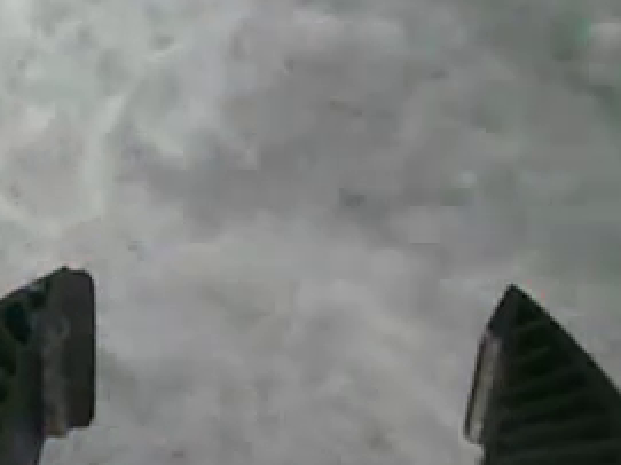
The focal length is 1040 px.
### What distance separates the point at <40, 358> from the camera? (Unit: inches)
4 inches, roughly.

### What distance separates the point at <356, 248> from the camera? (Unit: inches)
5 inches, roughly.

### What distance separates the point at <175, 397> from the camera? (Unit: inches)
6 inches, roughly.

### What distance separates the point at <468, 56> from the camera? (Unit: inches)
5 inches, roughly.

